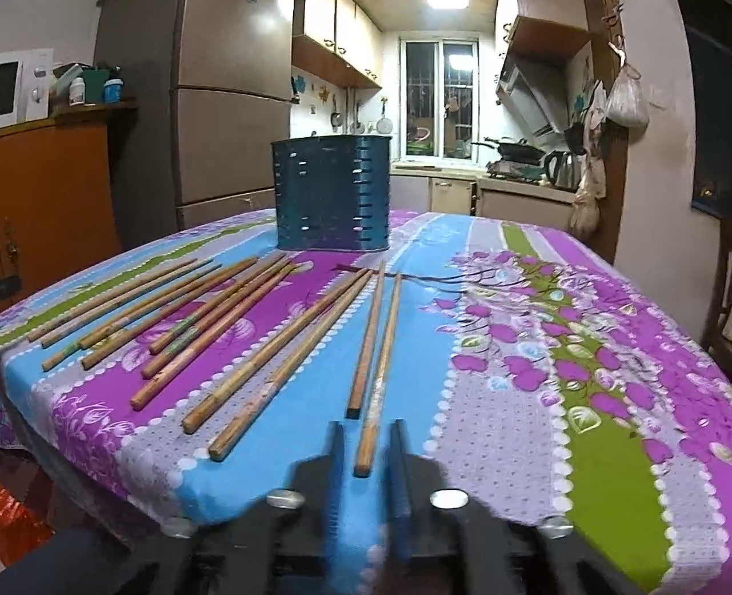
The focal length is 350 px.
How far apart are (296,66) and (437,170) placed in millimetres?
1522

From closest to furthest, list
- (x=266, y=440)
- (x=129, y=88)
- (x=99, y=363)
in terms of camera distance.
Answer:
1. (x=266, y=440)
2. (x=99, y=363)
3. (x=129, y=88)

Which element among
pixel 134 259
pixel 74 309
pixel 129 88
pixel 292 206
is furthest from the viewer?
pixel 129 88

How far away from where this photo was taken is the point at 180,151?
2.695 ft

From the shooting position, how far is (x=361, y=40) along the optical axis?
239.4 centimetres

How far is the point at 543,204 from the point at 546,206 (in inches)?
0.61

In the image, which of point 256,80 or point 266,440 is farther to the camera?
point 256,80

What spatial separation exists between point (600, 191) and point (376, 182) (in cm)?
122.9

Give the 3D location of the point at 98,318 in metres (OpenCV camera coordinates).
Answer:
(-0.244, 0.011, 0.253)

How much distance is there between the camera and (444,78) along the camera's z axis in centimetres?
304.3

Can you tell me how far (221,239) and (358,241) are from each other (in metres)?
0.244

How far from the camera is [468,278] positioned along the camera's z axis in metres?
0.325

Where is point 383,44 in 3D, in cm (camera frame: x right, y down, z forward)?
(17.6, -260.9, 291.8)

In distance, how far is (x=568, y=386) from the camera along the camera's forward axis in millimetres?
161

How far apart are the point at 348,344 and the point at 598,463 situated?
14.9 cm

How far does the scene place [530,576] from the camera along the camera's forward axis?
5.4cm

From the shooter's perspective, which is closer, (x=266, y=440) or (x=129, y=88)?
(x=266, y=440)

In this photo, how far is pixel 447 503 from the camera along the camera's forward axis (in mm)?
71

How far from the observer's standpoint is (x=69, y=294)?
0.325m

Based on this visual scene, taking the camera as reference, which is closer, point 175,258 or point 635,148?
point 175,258

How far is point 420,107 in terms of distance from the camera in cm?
322.1

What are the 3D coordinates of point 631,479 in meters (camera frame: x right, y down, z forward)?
(0.109, 0.069, 0.098)

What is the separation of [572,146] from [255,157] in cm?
125.7
